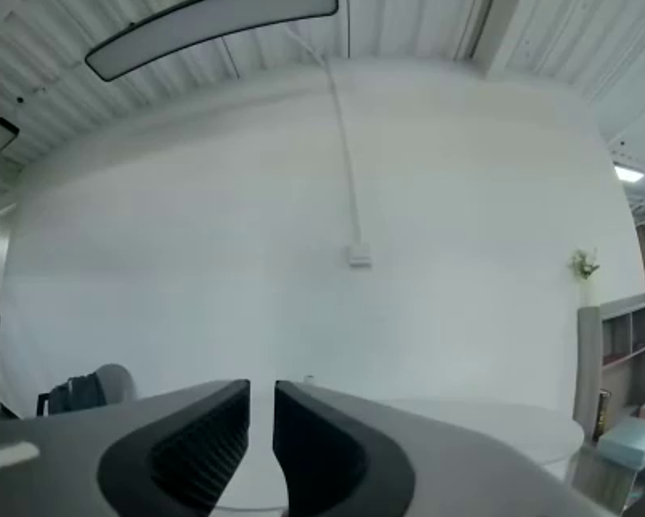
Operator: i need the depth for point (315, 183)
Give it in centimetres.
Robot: It's 108.4 cm away.
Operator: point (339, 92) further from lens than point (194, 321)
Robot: yes
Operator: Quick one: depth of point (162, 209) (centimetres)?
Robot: I'd say 107.6 cm.
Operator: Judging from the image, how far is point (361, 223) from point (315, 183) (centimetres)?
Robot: I'd say 28.1 cm.
